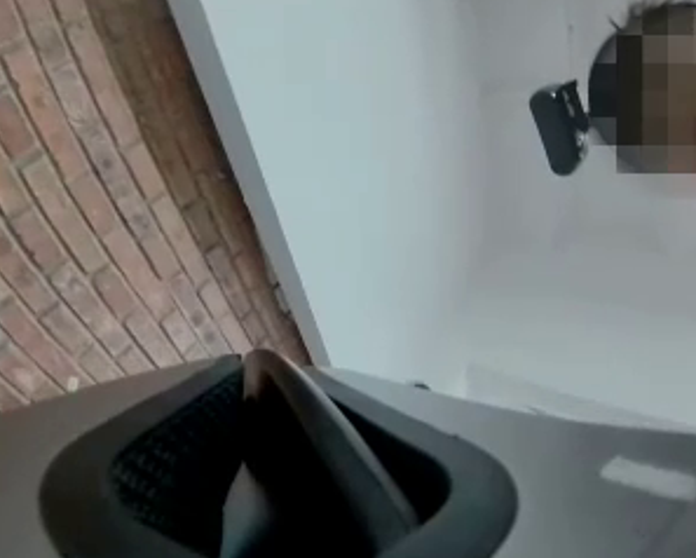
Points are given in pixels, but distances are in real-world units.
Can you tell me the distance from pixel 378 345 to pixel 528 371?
1035mm

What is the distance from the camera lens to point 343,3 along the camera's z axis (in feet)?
2.302

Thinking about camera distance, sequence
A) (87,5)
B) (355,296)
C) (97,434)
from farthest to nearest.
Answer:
(355,296) > (87,5) > (97,434)

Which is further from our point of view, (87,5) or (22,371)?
(22,371)

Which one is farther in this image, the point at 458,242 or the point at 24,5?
the point at 458,242

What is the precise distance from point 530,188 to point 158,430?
2351mm

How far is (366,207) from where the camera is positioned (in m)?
1.021

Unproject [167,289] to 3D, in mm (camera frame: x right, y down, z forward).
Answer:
(-388, 36, 718)

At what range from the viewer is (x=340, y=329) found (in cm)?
109.9

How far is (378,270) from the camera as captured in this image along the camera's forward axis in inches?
46.77

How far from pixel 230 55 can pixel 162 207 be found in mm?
337

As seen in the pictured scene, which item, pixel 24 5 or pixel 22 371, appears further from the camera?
pixel 22 371

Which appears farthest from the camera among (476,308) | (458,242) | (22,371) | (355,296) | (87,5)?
(476,308)

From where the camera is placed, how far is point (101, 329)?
0.613 meters

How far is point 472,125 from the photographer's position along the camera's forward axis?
1.712 metres

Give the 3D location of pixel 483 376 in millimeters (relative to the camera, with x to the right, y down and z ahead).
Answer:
(765, 559, 2045)

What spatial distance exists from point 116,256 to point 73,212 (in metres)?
0.125

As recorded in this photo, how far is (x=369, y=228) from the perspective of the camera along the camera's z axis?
106.6 centimetres

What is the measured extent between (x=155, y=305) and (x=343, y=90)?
0.676 m

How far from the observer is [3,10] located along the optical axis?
27.2cm

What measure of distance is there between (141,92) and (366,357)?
3.622 feet

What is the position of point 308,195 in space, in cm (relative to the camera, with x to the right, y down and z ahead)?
(-8.8, -18.8, 79.2)

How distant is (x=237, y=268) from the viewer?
0.873m
